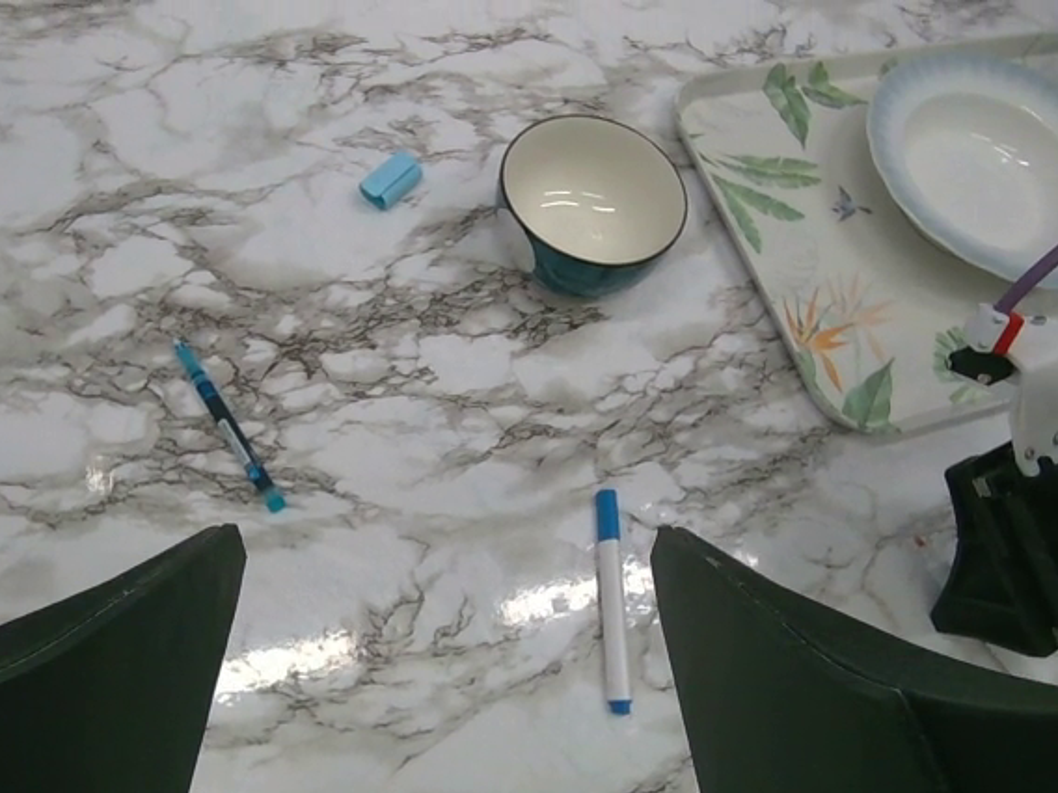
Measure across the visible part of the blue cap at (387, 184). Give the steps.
Actual span ~ 4.1 cm
Edge pixels: (367, 200), (415, 162)
Span in pixels = sqrt((415 - 367)**2 + (200 - 162)**2) = 61 px
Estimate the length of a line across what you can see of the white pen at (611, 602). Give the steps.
Actual span ~ 12.2 cm
Edge pixels: (604, 490), (619, 713)
Span in pixels = sqrt((619 - 604)**2 + (713 - 490)**2) = 224 px
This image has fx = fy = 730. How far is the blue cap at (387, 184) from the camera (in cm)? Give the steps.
Depth = focal length * actual span / span in pixels = 730 * 4.1 / 61 = 49.1 cm
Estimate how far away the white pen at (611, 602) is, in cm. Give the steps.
Depth = focal length * actual span / span in pixels = 730 * 12.2 / 224 = 39.8 cm
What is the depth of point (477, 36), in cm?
55.0
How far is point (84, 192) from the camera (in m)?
0.451
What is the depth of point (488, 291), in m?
0.467
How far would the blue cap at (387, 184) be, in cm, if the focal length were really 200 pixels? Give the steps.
Depth = focal length * actual span / span in pixels = 200 * 4.1 / 61 = 13.4 cm
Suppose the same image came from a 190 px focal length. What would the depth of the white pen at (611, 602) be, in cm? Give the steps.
Depth = focal length * actual span / span in pixels = 190 * 12.2 / 224 = 10.3 cm
